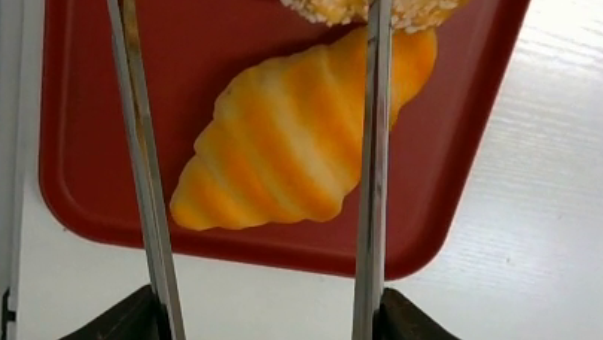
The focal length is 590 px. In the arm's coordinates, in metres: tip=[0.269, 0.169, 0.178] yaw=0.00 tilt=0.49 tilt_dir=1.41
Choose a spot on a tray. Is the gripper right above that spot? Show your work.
Tray: at (212, 18)
Where the gripper would land: (256, 164)
Offset right in the picture ≈ -0.018 m
Offset up in the picture ≈ 0.061 m
Picture right, in the arm's axes = (cos(yaw), sin(yaw)) = (cos(0.00), sin(0.00)) = (1.000, 0.000)
Picture up, in the arm's axes = (-sin(yaw), cos(yaw)) = (0.000, 1.000)
Move = offset right × picture right + offset up × picture up = -0.018 × (1.000, 0.000) + 0.061 × (0.000, 1.000) = (-0.018, 0.061) m
New position = tip + move = (0.269, 0.169) + (-0.018, 0.061) = (0.251, 0.230) m
Distance to move = √((-0.018)² + 0.061²) = 0.064 m
Lined up (within 0.02 m)? 0.064 ≥ 0.02, so no
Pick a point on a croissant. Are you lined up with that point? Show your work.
Croissant: at (279, 151)
Where the gripper would land: (256, 164)
Offset right in the picture ≈ 0.011 m
Offset up in the picture ≈ 0.007 m
Picture right, in the arm's axes = (cos(yaw), sin(yaw)) = (cos(0.00), sin(0.00)) = (1.000, 0.000)
Picture up, in the arm's axes = (-sin(yaw), cos(yaw)) = (0.000, 1.000)
Move = offset right × picture right + offset up × picture up = 0.011 × (1.000, 0.000) + 0.007 × (0.000, 1.000) = (0.011, 0.007) m
New position = tip + move = (0.269, 0.169) + (0.011, 0.007) = (0.280, 0.176) m
Distance to move = √(0.011² + 0.007²) = 0.013 m
Lined up (within 0.02 m)? 0.013 < 0.02, so yes
